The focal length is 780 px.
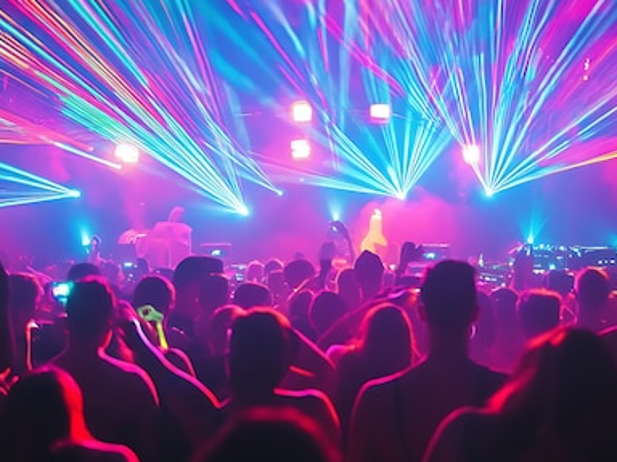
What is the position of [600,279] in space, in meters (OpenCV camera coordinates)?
(2.05, 0.35, 5.41)

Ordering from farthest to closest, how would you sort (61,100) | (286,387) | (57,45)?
(61,100) > (57,45) > (286,387)

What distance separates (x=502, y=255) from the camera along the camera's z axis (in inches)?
807

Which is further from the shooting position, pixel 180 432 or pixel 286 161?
pixel 286 161

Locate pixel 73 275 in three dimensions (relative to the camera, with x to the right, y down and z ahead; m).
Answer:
(-1.93, 0.36, 6.52)

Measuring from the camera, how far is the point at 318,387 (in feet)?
13.7

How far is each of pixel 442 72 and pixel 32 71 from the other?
8.67 metres

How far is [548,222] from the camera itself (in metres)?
19.9

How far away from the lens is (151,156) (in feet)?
65.8

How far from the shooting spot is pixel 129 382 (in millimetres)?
3512

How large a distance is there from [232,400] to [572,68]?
46.9 ft

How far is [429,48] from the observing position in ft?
52.1

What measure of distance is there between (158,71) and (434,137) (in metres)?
7.49

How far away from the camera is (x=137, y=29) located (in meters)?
14.7

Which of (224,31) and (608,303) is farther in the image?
(224,31)

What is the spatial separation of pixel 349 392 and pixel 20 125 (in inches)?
521

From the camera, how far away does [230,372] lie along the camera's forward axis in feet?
10.4

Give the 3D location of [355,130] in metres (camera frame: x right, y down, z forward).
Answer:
(1.28, -2.71, 20.86)

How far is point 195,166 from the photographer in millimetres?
20905

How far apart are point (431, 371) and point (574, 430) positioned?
1.19 meters

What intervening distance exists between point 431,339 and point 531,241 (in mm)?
16091

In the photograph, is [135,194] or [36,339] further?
[135,194]

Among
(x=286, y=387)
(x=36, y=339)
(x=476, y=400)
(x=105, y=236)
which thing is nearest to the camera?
(x=476, y=400)
